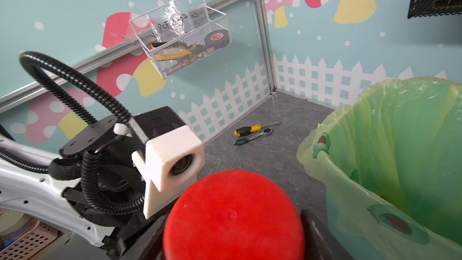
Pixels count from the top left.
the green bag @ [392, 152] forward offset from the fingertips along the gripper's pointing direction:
0.19 metres
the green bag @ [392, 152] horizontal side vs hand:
Right
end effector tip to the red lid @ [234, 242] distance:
0.02 metres
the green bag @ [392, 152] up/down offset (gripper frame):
0.08 metres down
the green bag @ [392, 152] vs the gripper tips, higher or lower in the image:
Higher
